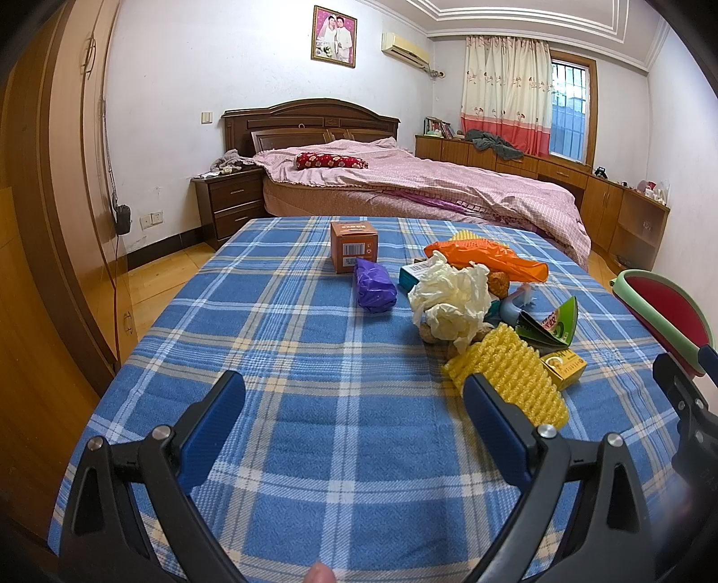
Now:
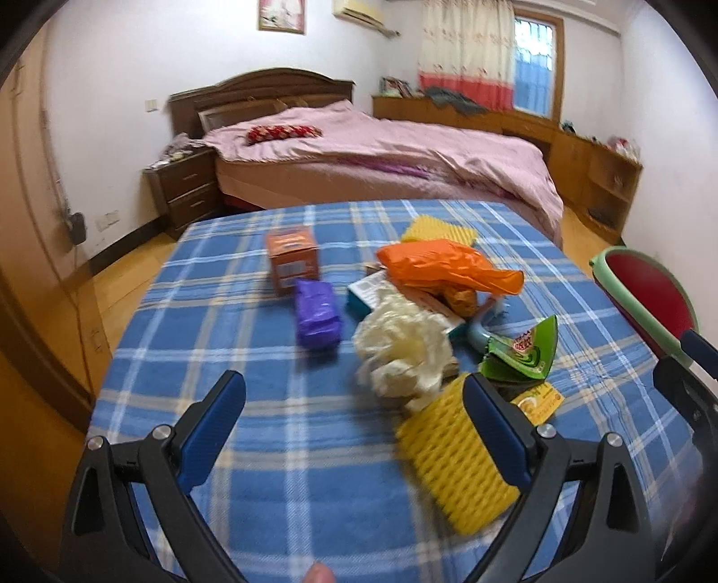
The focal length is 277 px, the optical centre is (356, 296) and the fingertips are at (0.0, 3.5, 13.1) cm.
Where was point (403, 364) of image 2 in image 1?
[453, 306]
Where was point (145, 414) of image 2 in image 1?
[198, 347]
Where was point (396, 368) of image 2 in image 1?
[447, 307]
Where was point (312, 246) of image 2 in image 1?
[373, 233]
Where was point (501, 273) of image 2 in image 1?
[529, 263]
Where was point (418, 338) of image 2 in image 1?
[464, 288]
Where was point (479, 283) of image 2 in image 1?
[511, 268]
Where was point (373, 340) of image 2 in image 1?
[427, 288]
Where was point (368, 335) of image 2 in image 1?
[423, 285]
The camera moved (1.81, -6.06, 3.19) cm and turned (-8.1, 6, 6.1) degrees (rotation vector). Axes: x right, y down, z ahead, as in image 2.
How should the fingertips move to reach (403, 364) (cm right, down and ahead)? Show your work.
In image 1: (453, 306)
Lens distortion: small
With the camera's turn undone = (453, 306) rotated by (8.1, -6, -6.1) degrees = (421, 258)
Disparity in y = 258 - 364 = -106 px
Pixels from centre = 258 - 296 = -38 px
Depth = (focal length * move down - pixels from centre * move ahead) / disparity = (277 * (-6.06) - (-38) * 3.19) / (-106) = (-1678.62 - (-121.22)) / (-106) = -1557.4 / (-106) = 14.7 cm
Right of the camera = (x - centre x) * depth / focal length = (403 - 356) * 14.7 / 277 = 2.5 cm
Down from the camera = (y - centre y) * depth / focal length = (364 - 296) * 14.7 / 277 = 3.6 cm
Offset = (right, down, depth) - fingertips = (2.5, 3.6, 14.7) - (0.0, 3.5, 13.1) = (2.5, 0.1, 1.6) cm
Between the fingers? maybe
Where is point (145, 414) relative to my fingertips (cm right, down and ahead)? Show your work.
In image 1: (198, 347)
Lens distortion: too large to triangulate
Depth ~ 14.8 cm
Right of the camera ~ -15.8 cm
Down from the camera ~ 8.9 cm
Offset = (right, down, depth) - fingertips = (-15.8, 8.9, 14.8) - (0.0, 3.5, 13.1) = (-15.8, 5.4, 1.7) cm
Between the fingers? no
